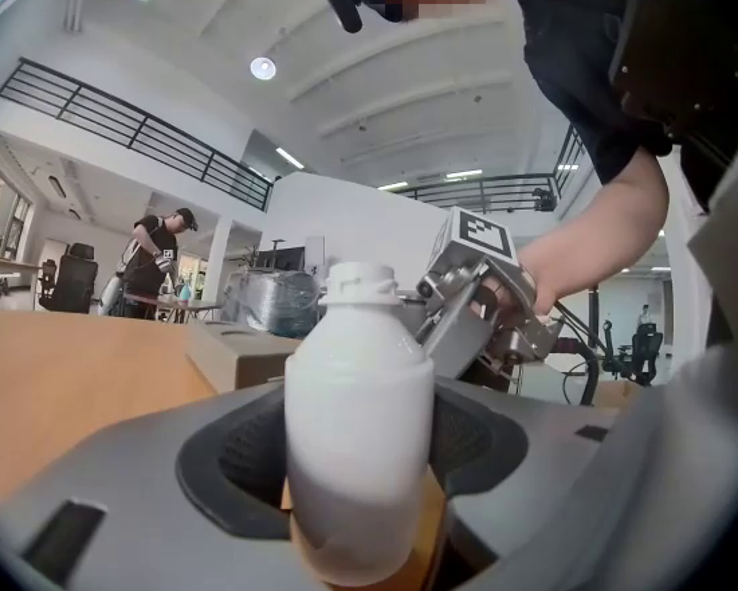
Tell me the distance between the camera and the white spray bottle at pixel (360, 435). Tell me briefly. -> About 0.2 feet from the camera.
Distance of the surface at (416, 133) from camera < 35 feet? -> yes
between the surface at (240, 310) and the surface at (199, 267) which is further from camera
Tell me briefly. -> That would be the surface at (199, 267).
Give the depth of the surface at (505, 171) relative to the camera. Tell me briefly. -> It's roughly 19.5 feet from the lens.
